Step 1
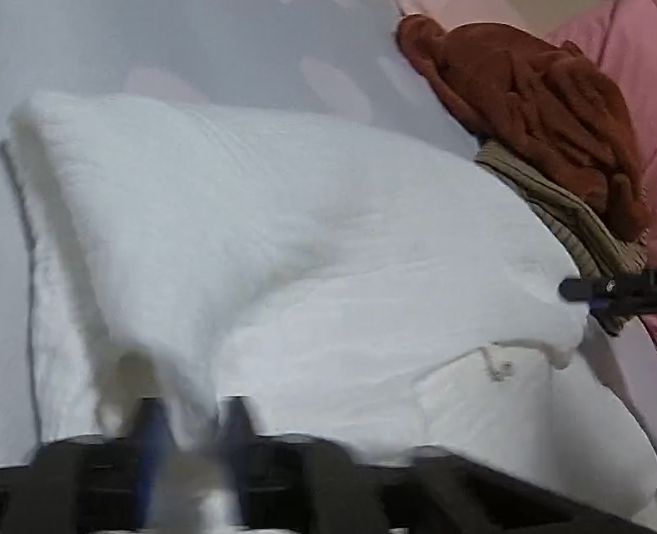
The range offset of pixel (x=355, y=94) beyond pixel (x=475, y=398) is 19.5 centimetres.
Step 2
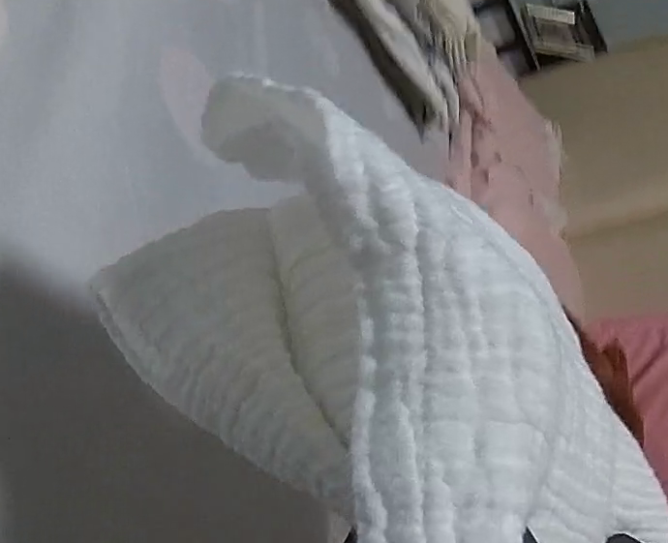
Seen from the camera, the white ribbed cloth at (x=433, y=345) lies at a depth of 11.7 centimetres.
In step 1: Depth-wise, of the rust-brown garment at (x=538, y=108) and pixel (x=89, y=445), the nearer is pixel (x=89, y=445).
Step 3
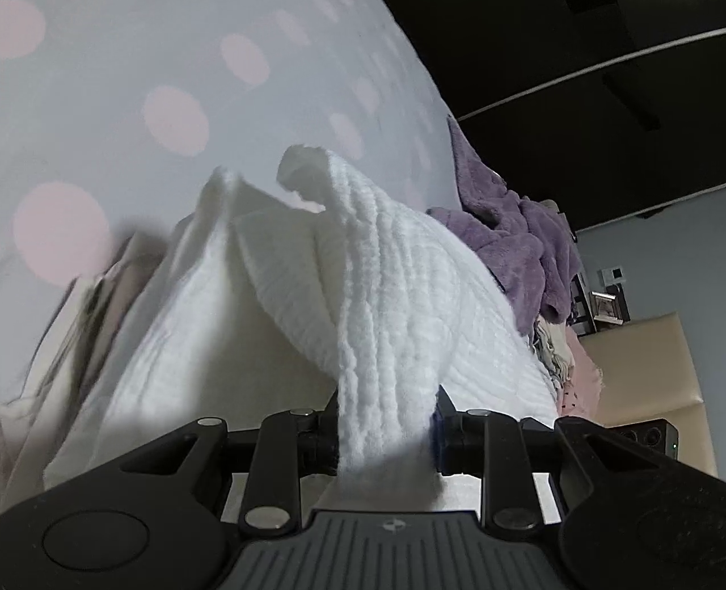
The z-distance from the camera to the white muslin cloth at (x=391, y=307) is 12.4 centimetres.
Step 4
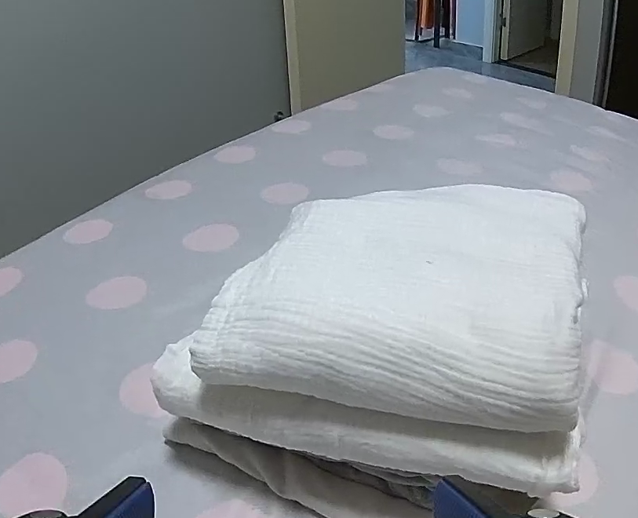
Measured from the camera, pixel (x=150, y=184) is 90.3 centimetres away.
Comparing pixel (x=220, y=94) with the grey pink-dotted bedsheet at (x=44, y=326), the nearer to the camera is the grey pink-dotted bedsheet at (x=44, y=326).
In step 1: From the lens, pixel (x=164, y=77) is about 29.5 centimetres away.
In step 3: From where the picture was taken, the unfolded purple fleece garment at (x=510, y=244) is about 73.6 centimetres away.
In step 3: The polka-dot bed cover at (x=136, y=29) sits 27.6 centimetres from the camera.
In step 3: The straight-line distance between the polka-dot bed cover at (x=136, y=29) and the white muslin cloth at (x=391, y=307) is 35.0 centimetres.
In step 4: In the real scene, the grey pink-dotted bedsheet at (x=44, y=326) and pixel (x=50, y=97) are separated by 108.2 centimetres, point to point.
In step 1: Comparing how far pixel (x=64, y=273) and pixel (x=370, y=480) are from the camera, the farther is pixel (x=64, y=273).
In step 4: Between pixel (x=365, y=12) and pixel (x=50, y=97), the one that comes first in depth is pixel (x=50, y=97).
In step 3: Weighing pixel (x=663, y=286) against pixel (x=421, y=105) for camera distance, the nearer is pixel (x=421, y=105).
